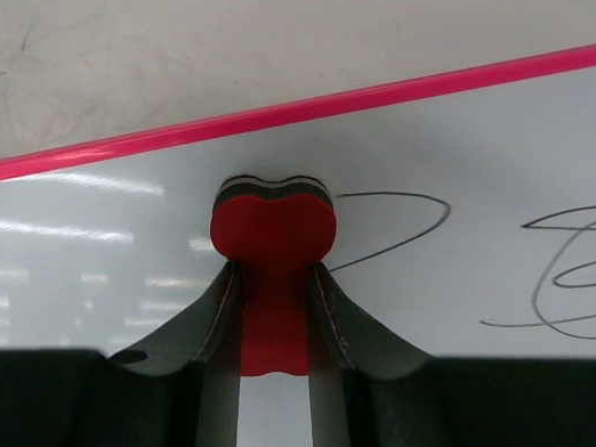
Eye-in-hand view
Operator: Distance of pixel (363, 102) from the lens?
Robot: 14.2 centimeters.
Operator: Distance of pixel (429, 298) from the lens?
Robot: 18.0 centimeters.
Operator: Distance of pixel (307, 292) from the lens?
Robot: 14.4 centimeters.
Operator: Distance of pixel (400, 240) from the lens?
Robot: 16.6 centimeters.
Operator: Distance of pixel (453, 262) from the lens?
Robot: 17.3 centimeters.
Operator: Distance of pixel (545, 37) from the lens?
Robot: 34.6 centimeters.
